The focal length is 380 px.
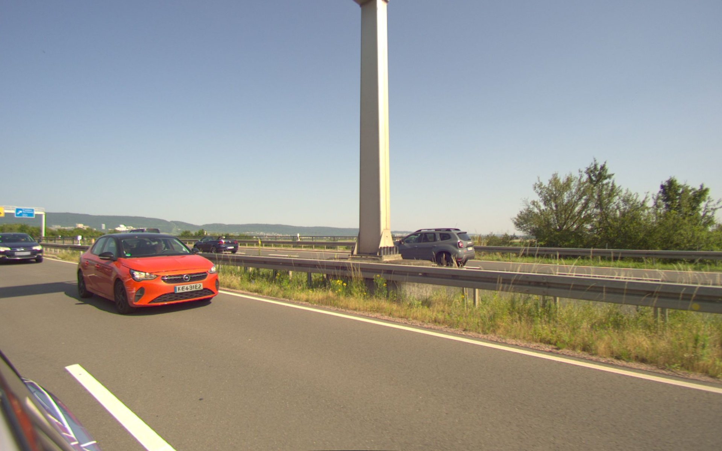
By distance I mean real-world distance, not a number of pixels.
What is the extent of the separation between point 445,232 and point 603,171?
10.7m

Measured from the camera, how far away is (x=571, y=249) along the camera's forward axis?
20.7 meters

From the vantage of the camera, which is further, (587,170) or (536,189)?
(536,189)

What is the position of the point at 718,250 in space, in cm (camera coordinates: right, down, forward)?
(1555, 108, 1609)

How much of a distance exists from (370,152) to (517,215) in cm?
2022

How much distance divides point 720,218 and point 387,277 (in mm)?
19591

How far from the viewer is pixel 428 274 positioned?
671cm

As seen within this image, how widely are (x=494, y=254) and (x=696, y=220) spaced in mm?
10746

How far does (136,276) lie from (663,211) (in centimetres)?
2287

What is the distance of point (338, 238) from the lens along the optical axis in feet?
96.1

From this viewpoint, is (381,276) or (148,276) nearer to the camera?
(381,276)

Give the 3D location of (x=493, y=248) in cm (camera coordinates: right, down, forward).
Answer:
(518, 87, 1407)

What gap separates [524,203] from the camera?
23015 mm

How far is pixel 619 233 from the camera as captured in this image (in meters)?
20.4

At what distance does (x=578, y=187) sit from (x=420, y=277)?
769 inches

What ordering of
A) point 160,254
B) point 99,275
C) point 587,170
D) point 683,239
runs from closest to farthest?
point 99,275, point 160,254, point 683,239, point 587,170

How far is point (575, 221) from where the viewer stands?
2395 centimetres

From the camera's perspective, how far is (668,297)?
4.50 meters

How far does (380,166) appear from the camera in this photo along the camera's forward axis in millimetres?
7950

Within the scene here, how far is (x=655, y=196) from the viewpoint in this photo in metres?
19.0

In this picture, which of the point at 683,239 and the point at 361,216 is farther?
the point at 683,239

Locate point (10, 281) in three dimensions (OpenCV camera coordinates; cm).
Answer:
(-1065, 171, 1158)

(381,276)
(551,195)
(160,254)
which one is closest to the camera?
(381,276)
